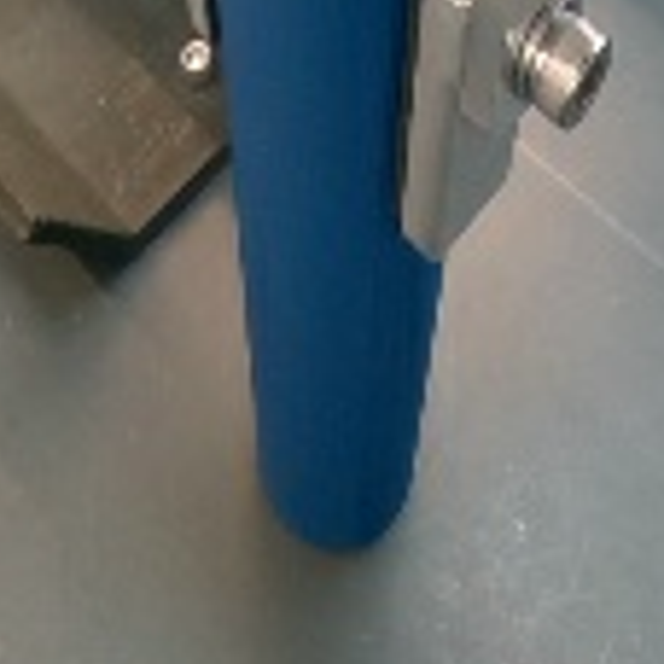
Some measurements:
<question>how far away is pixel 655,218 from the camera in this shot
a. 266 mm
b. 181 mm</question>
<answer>a.</answer>
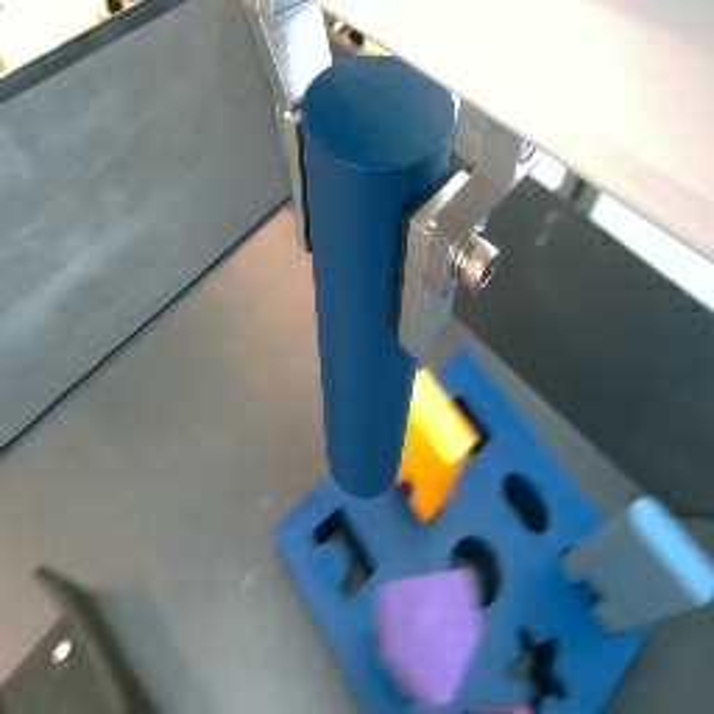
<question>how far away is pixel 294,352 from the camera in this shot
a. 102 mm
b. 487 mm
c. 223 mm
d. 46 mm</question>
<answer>b.</answer>
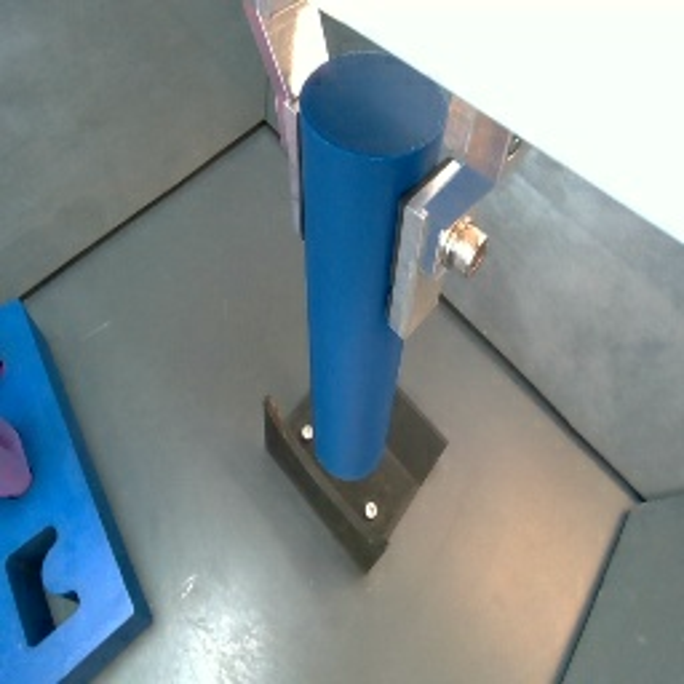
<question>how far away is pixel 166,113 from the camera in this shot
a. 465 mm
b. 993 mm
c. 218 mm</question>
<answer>a.</answer>
